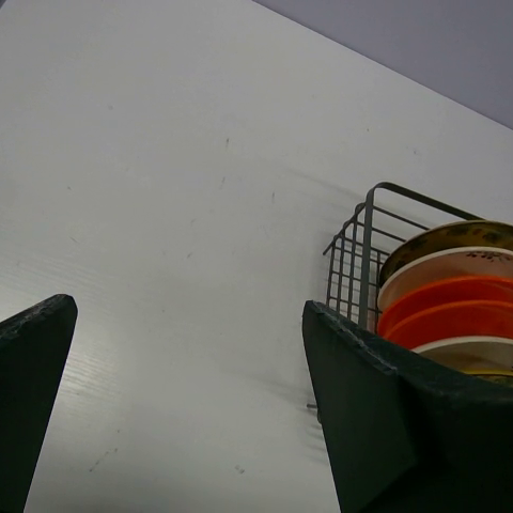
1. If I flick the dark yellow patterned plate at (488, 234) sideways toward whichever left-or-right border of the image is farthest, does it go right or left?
left
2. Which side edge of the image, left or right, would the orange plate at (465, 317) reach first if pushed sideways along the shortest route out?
right
